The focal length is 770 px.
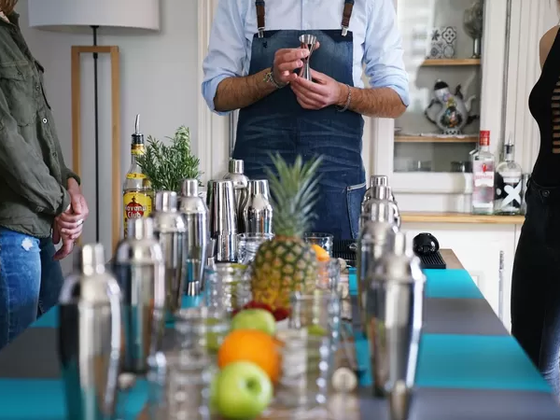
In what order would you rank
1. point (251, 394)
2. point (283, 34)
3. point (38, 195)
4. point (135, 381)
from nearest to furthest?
point (251, 394)
point (135, 381)
point (38, 195)
point (283, 34)

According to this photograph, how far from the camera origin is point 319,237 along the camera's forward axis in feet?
5.16

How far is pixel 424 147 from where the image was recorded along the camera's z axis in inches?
124

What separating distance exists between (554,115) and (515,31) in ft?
3.82

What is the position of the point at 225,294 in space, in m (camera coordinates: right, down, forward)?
(-0.08, 0.13, 1.18)

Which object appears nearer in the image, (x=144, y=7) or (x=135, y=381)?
(x=135, y=381)

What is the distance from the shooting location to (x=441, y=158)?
10.3ft

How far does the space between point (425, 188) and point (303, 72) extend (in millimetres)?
1043

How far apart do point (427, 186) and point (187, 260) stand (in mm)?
1908

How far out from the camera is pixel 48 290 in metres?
2.05

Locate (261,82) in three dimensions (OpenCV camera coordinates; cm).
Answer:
(-5, -38, 230)

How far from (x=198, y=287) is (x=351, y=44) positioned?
1.27m

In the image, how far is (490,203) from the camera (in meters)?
3.01

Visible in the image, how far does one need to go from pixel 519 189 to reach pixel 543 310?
1092 millimetres

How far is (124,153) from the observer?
3.21 metres

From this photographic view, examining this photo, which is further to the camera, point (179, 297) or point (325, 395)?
point (179, 297)

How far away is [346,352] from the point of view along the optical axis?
104cm

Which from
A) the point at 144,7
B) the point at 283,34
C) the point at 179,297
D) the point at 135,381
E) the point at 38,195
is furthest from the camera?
the point at 144,7

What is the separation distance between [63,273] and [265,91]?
1.44 metres

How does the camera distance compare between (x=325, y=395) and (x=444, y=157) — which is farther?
(x=444, y=157)

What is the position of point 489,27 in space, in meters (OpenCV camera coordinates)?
(0.81, -0.71, 2.98)

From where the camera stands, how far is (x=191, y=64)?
3146 mm

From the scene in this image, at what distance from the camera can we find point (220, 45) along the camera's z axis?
2.45 meters
